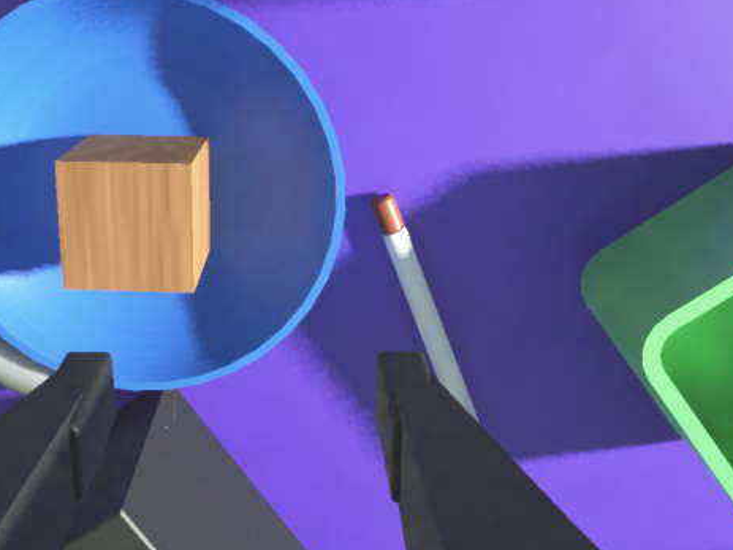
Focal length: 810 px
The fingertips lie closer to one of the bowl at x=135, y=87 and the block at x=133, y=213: the block.
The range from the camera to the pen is 286mm.
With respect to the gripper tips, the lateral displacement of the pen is 55mm right.
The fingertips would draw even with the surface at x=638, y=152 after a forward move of 130mm.
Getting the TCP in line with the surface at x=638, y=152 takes 129mm right and 18mm up.
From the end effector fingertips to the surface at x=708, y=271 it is 155mm.
